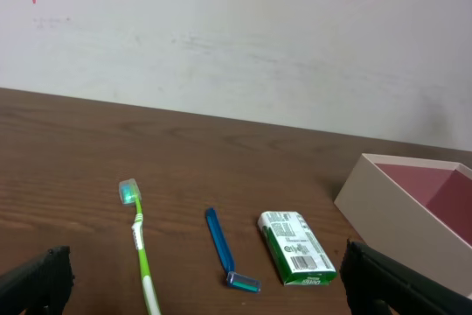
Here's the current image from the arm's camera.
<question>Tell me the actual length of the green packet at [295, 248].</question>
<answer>8.7 cm</answer>
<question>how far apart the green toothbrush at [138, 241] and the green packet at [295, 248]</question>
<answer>16.7 cm</answer>
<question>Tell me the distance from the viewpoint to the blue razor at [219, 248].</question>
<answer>31.0 cm</answer>
